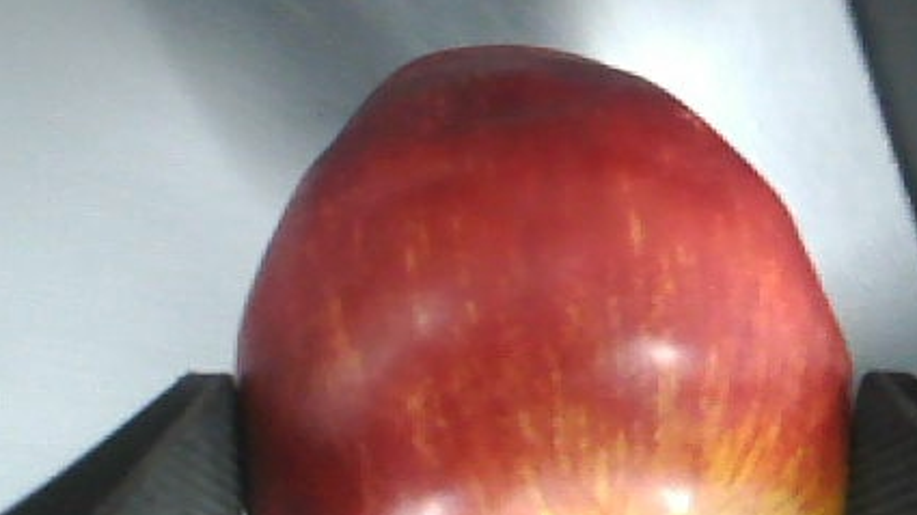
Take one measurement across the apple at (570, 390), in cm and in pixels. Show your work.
Physical span ~ 6.5 cm
Edges: (242, 390), (846, 390)
Span in the image = 846 - 242 = 604 px
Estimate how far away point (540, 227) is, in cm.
10.4
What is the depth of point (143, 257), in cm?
20.0
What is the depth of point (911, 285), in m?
0.221
